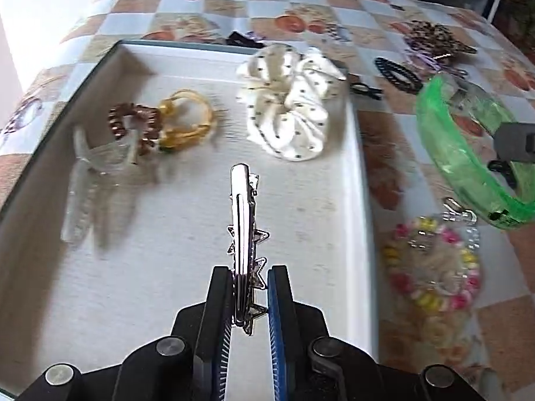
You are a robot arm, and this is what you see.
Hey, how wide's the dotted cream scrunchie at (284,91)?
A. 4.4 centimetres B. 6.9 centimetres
B
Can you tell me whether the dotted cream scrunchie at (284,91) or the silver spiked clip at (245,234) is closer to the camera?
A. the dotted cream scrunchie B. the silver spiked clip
B
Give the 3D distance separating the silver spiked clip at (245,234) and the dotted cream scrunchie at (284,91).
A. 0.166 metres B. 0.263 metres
A
